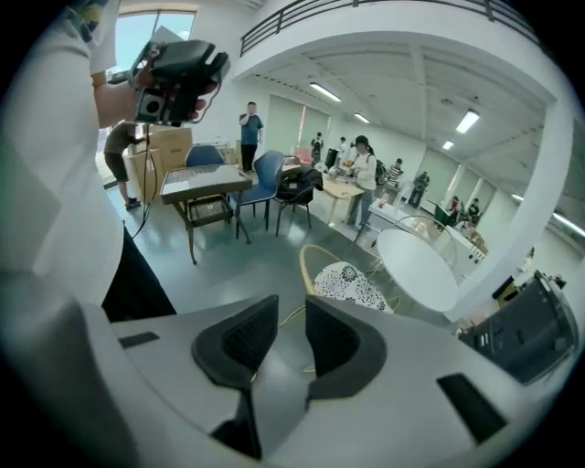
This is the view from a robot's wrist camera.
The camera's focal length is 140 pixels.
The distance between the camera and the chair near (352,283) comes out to 0.61m.
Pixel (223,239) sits 1.35m from the camera.
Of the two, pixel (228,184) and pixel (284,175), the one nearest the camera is pixel (228,184).
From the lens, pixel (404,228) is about 1.22m away.
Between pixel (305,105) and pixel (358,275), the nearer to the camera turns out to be pixel (358,275).
